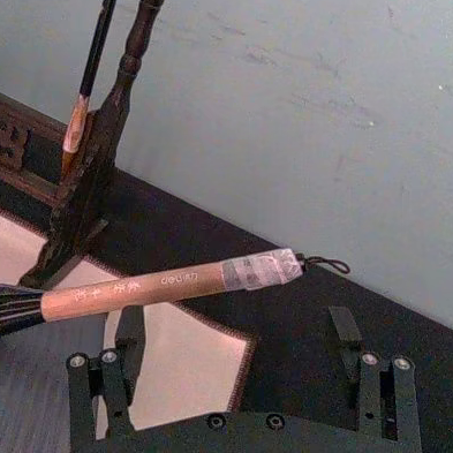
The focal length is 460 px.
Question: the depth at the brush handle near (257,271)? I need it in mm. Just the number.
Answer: 192

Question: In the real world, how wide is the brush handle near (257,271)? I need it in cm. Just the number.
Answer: 1.3

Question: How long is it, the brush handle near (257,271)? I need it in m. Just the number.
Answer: 0.112

